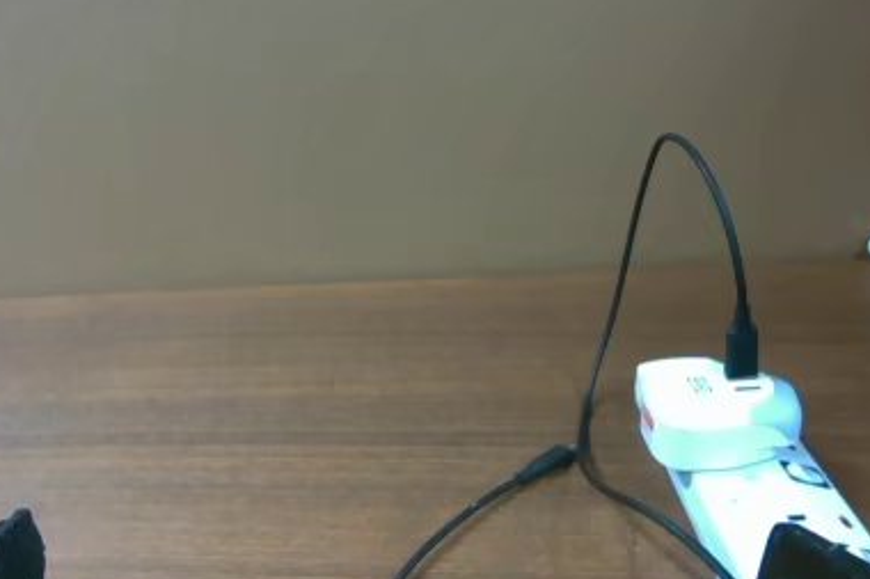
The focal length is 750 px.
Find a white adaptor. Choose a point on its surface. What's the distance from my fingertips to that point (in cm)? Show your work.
Where the fingertips would meet: pixel (398, 559), depth ≈ 9.5 cm
White adaptor: pixel (720, 424), depth ≈ 33.1 cm
Ahead = object depth − fingertip depth = 33.1 − 9.5 = 23.6 cm
Right of the fingertips ≈ 14.3 cm
Down from the fingertips ≈ 2.7 cm
Distance = √(ahead² + right² + down²) = √(23.6² + 14.3² + 2.7²) = 27.7 cm
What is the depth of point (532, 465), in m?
0.395
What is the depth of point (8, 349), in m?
0.591
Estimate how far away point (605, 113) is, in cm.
56.8
